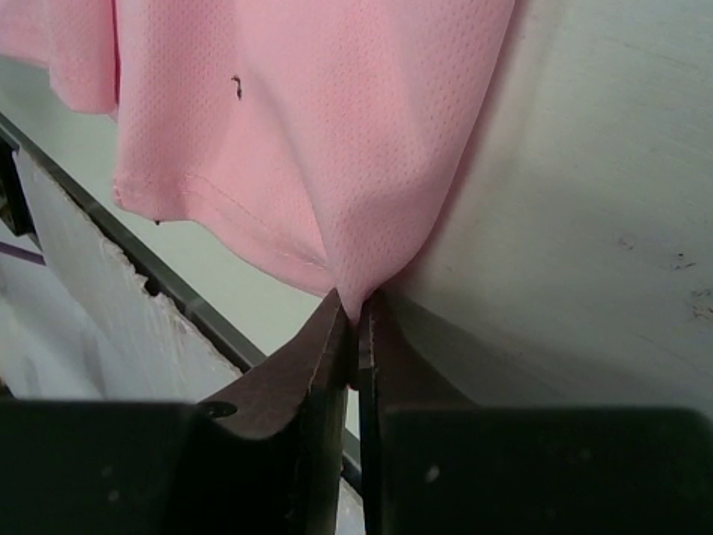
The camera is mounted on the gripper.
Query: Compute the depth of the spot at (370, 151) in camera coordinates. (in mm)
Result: 116 mm.
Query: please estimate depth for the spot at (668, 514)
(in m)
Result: 0.031 m.
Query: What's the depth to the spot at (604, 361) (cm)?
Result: 10.7 cm.
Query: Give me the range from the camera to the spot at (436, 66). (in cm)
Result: 10.0 cm.
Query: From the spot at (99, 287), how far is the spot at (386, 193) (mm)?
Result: 257 mm.
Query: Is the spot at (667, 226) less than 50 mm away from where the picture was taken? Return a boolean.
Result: False
